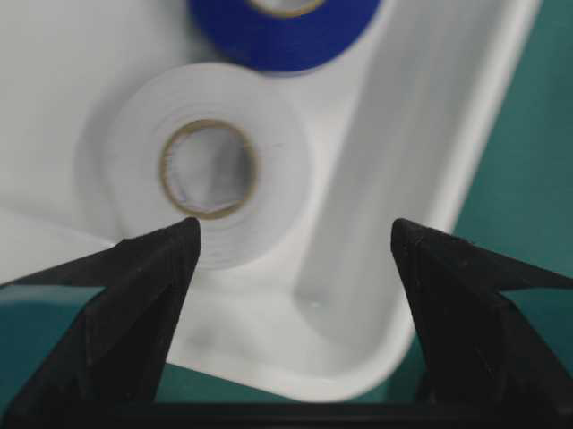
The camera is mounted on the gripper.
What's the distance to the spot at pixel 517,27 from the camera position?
0.183 m
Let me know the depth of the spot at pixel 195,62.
0.222 m
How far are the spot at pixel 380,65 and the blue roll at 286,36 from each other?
0.043 m
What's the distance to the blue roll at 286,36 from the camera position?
0.205 m
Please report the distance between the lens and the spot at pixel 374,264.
0.215 m
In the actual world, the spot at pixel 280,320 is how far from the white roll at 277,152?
0.067 m
